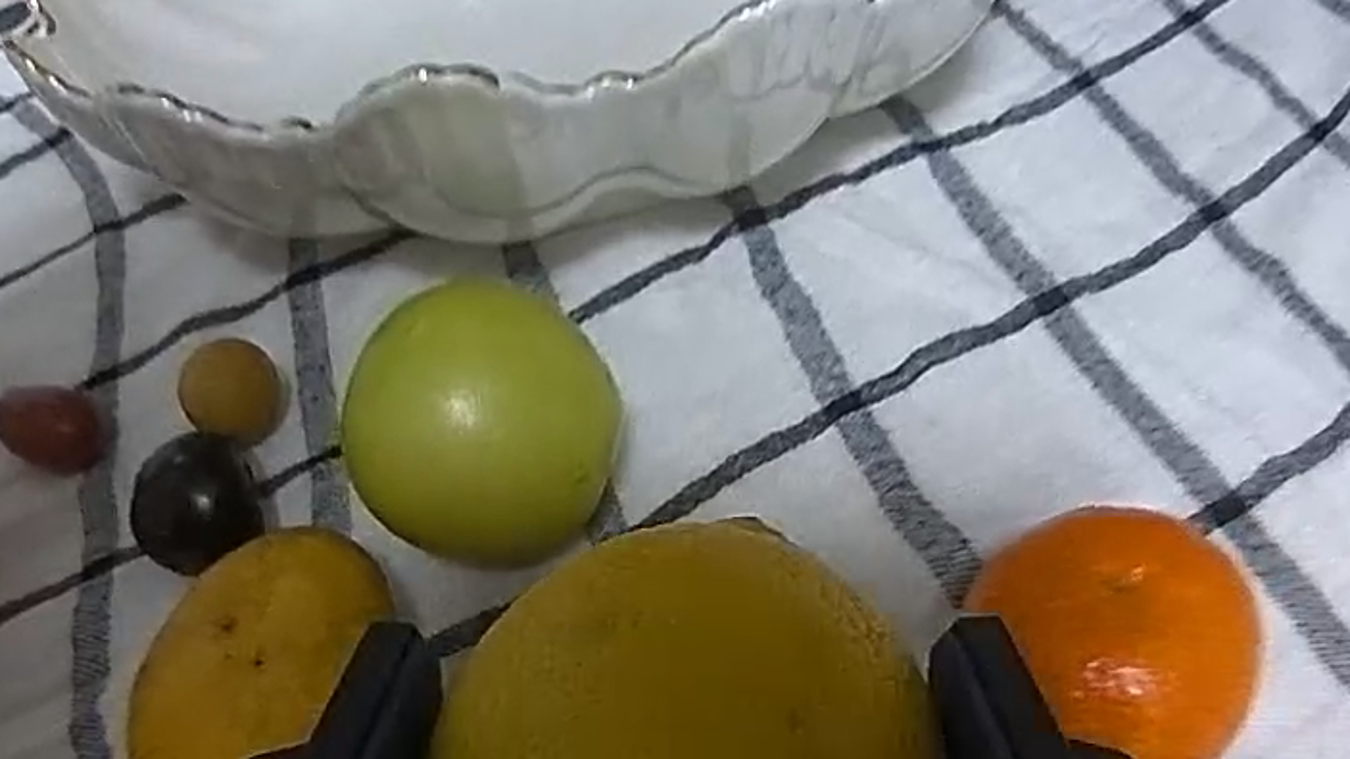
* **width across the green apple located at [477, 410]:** 46 mm
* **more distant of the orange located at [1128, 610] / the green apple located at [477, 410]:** the green apple
